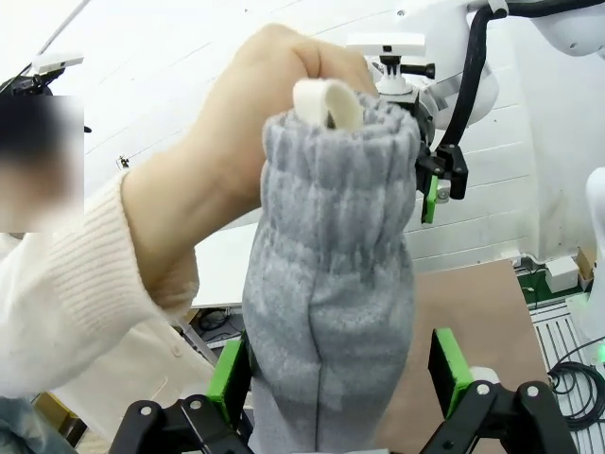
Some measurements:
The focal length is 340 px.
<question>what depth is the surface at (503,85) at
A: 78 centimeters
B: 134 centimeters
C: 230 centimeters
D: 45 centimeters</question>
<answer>B: 134 centimeters</answer>
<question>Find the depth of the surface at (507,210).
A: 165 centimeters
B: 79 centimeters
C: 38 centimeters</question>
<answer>A: 165 centimeters</answer>
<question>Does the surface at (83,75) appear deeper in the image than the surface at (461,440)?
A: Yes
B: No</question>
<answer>A: Yes</answer>
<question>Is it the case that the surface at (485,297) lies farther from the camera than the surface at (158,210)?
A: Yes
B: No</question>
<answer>A: Yes</answer>
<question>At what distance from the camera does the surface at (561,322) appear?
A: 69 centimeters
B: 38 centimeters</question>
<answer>A: 69 centimeters</answer>
